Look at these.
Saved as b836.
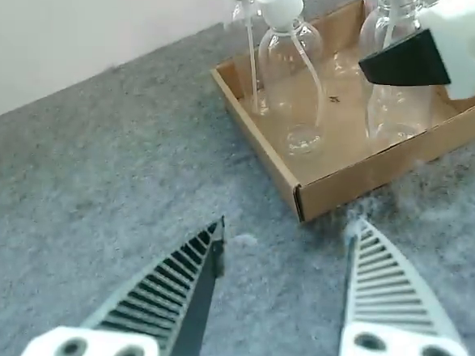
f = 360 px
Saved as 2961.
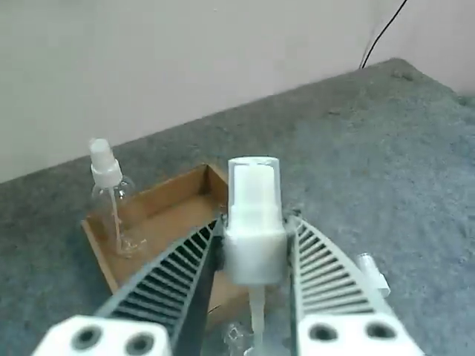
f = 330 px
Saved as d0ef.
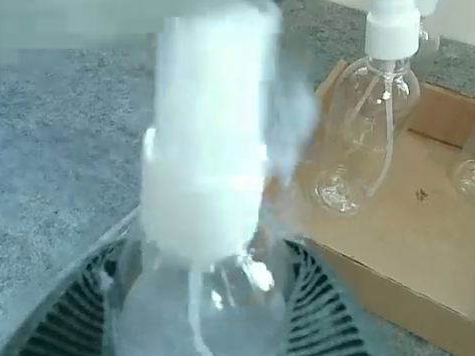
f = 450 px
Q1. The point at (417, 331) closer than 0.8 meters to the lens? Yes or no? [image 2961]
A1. Yes

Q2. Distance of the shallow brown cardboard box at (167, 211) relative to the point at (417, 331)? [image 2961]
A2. Close to 0.280 meters.

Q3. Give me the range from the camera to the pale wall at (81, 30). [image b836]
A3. The camera is 0.391 meters from the pale wall at (81, 30).

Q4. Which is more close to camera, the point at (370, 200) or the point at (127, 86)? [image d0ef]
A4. Pretty sure it's the point at (370, 200).

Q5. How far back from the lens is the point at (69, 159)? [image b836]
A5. That's 0.343 meters.

